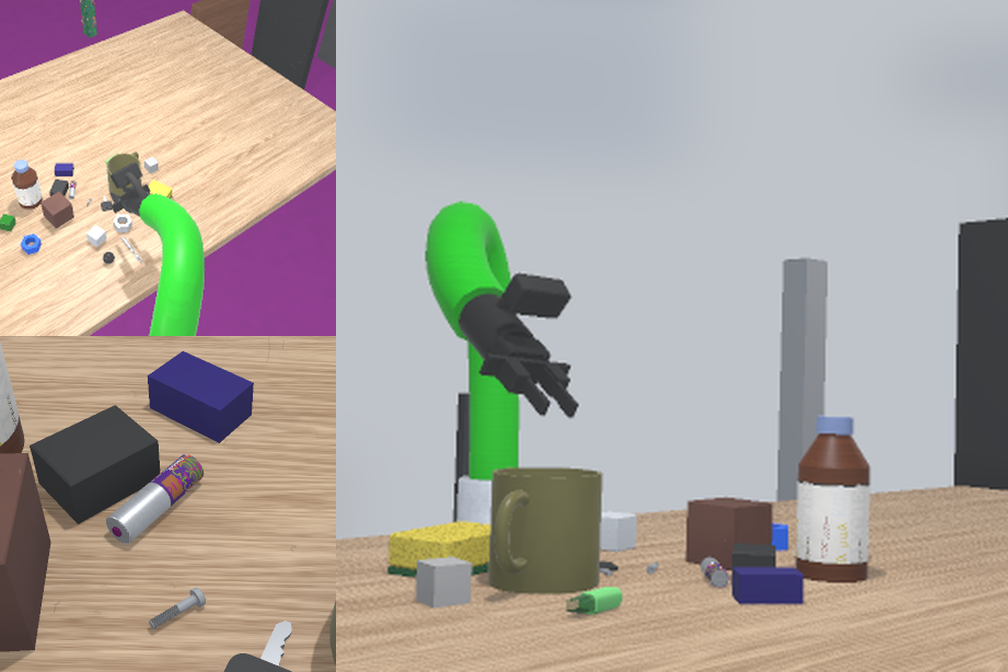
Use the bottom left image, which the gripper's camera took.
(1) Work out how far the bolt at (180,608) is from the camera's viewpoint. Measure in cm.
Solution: Roughly 25.4 cm from the viewpoint.
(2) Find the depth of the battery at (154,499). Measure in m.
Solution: 0.284 m from the camera.
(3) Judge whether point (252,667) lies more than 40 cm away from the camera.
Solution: No.
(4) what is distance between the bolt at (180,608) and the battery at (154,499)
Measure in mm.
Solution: Just about 52 mm.
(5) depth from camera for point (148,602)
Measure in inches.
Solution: Maybe 10.4 in.
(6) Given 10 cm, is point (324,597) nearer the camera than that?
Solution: No.
